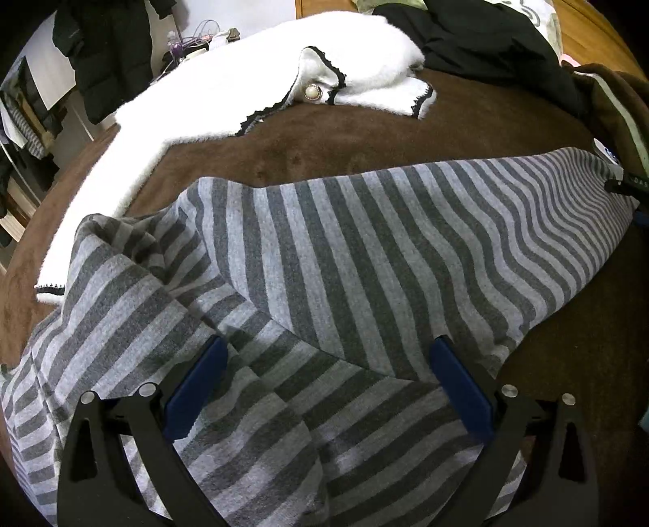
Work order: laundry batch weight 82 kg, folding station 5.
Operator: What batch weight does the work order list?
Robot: 82 kg
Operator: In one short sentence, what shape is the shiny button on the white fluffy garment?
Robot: The button is round.
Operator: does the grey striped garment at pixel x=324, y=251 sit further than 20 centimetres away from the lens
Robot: no
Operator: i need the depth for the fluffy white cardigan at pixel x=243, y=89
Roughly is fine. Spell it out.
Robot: twenty centimetres
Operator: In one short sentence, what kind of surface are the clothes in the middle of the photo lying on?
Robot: They are lying on a soft, dark brown fabric surface.
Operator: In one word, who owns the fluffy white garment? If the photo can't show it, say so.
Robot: Unknown
